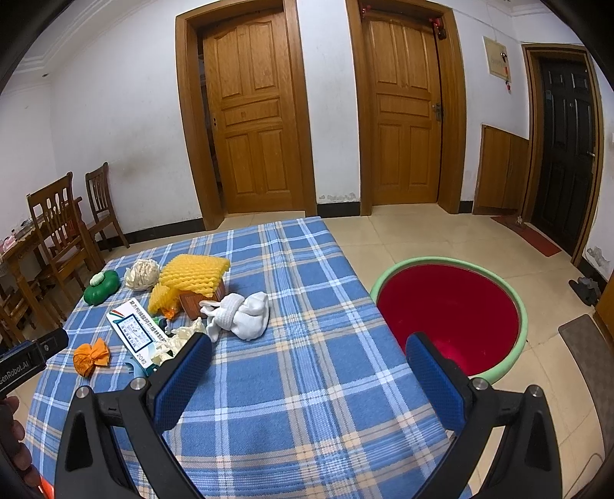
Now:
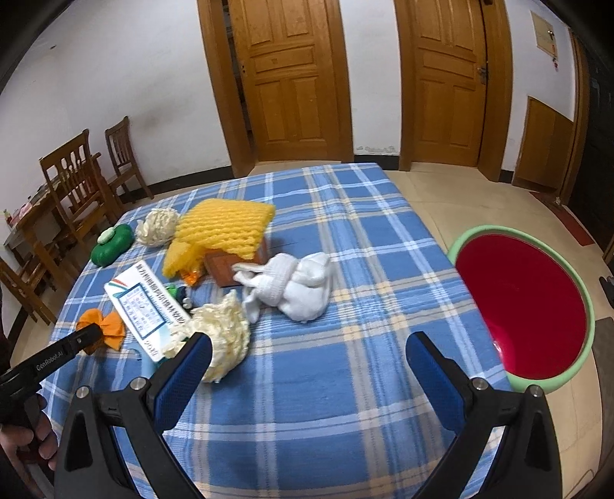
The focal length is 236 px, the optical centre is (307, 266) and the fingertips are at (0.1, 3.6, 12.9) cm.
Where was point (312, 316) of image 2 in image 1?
[253, 335]
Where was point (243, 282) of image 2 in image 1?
[207, 313]
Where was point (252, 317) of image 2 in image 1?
[213, 338]
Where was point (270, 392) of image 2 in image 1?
[225, 387]
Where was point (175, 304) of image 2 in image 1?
[159, 329]
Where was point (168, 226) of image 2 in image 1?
[150, 274]
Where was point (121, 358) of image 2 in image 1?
[115, 372]
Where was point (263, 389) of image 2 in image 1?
[220, 385]
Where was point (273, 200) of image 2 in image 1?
[232, 254]
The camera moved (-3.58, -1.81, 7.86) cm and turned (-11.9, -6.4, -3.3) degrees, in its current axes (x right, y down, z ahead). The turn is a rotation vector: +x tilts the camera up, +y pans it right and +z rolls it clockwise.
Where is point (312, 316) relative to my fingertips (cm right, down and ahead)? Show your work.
In image 1: (253, 335)
Lens distortion: too large to triangulate
Depth by eye ≈ 17.5 cm
Right of the camera = (x - centre x) × depth / focal length = (312 - 307) × 17.5 / 236 = 0.4 cm
Down from the camera = (y - centre y) × depth / focal length = (316 - 266) × 17.5 / 236 = 3.7 cm
Offset = (right, down, depth) - fingertips = (0.4, 3.7, 17.5) - (0.1, 3.6, 12.9) = (0.3, 0.1, 4.6) cm
Would closing now pinch that exact spot? no
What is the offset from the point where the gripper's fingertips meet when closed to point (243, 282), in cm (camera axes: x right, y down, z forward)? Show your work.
In image 1: (207, 313)
Lens distortion: too large to triangulate
Depth by eye ≈ 17.9 cm
Right of the camera = (x - centre x) × depth / focal length = (243 - 307) × 17.9 / 236 = -4.9 cm
Down from the camera = (y - centre y) × depth / focal length = (282 - 266) × 17.9 / 236 = 1.2 cm
Offset = (right, down, depth) - fingertips = (-4.9, 1.2, 17.9) - (0.1, 3.6, 12.9) = (-5.0, -2.4, 5.0) cm
Would closing now pinch that exact spot? no
